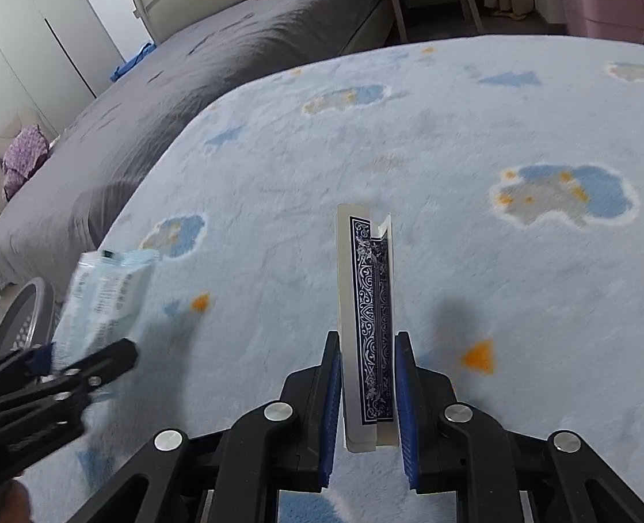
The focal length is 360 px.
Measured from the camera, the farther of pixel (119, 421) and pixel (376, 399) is pixel (119, 421).
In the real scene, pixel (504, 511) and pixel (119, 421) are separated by 9.3 inches, point to point.
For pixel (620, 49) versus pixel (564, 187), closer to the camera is pixel (564, 187).
